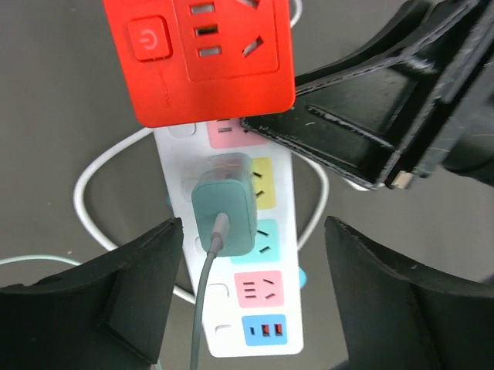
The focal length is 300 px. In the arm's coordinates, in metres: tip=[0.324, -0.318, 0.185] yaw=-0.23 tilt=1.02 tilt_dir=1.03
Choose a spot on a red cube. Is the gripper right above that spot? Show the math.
Red cube: at (204, 58)
Where the gripper would land: (249, 223)
Offset right in the picture ≈ -0.038 m
Offset up in the picture ≈ 0.058 m
Picture right, in the arm's axes = (cos(yaw), sin(yaw)) = (cos(-0.23), sin(-0.23)) = (0.974, -0.228)
Picture up, in the arm's axes = (-sin(yaw), cos(yaw)) = (0.228, 0.974)
Move = offset right · picture right + offset up · picture up = -0.038 · (0.974, -0.228) + 0.058 · (0.228, 0.974) = (-0.024, 0.065) m
Target = tip + move = (0.324, -0.318) + (-0.024, 0.065) = (0.300, -0.253) m
Distance to move = √((-0.024)² + 0.065²) = 0.069 m
Lined up (within 0.02 m)? 0.069 ≥ 0.02, so no
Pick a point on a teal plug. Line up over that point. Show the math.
Teal plug: at (225, 210)
Where the gripper would land: (249, 223)
Offset right in the picture ≈ -0.012 m
Offset up in the picture ≈ 0.007 m
Picture right, in the arm's axes = (cos(yaw), sin(yaw)) = (cos(-0.23), sin(-0.23)) = (0.974, -0.228)
Picture up, in the arm's axes = (-sin(yaw), cos(yaw)) = (0.228, 0.974)
Move = offset right · picture right + offset up · picture up = -0.012 · (0.974, -0.228) + 0.007 · (0.228, 0.974) = (-0.010, 0.010) m
Target = tip + move = (0.324, -0.318) + (-0.010, 0.010) = (0.314, -0.308) m
Distance to move = √((-0.010)² + 0.010²) = 0.014 m
Lined up before moving (within 0.02 m)? 0.014 < 0.02, so yes
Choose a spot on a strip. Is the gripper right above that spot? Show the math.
Strip: at (266, 308)
Where the gripper would land: (249, 223)
Offset right in the picture ≈ 0.043 m
Offset up in the picture ≈ -0.067 m
Picture right, in the arm's axes = (cos(yaw), sin(yaw)) = (cos(-0.23), sin(-0.23)) = (0.974, -0.228)
Picture up, in the arm's axes = (-sin(yaw), cos(yaw)) = (0.228, 0.974)
Move = offset right · picture right + offset up · picture up = 0.043 · (0.974, -0.228) + (-0.067) · (0.228, 0.974) = (0.027, -0.075) m
Target = tip + move = (0.324, -0.318) + (0.027, -0.075) = (0.351, -0.393) m
Distance to move = √(0.027² + (-0.075)²) = 0.080 m
Lined up (within 0.02 m)? 0.080 ≥ 0.02, so no
